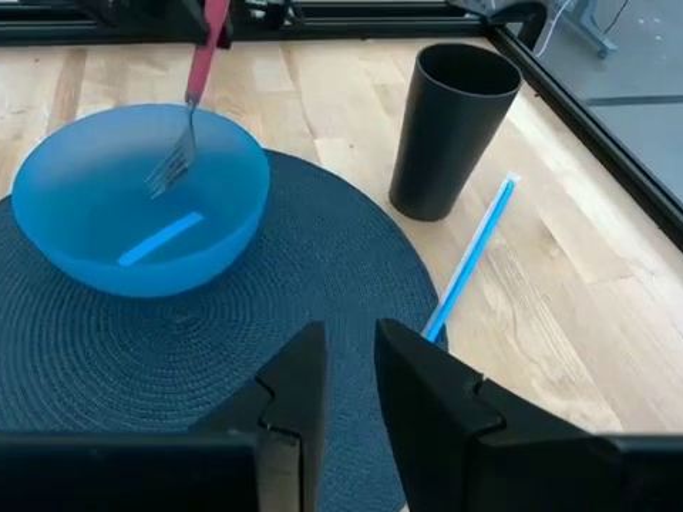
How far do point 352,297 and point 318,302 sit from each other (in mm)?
26

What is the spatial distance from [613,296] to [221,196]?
12.99 inches

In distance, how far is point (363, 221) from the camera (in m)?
0.400

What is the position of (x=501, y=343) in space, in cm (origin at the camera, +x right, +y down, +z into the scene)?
(11.6, 6.4, 34.6)

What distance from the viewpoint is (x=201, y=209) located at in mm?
379

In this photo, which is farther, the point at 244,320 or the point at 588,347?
the point at 588,347

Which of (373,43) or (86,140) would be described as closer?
(86,140)

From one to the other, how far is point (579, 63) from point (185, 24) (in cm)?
282.2

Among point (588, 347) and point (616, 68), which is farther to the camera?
point (616, 68)

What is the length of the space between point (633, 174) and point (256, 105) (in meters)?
0.391

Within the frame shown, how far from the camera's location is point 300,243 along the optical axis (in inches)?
14.72

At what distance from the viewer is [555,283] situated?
1.282ft

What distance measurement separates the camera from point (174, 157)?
0.370 meters

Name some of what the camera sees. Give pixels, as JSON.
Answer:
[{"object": "red-handled fork", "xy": [192, 86]}]

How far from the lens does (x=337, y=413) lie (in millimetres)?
288

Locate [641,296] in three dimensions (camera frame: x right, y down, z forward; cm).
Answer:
(24.3, 3.3, 39.5)

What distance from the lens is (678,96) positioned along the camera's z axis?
2454 mm

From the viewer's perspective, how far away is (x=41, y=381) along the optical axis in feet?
0.890
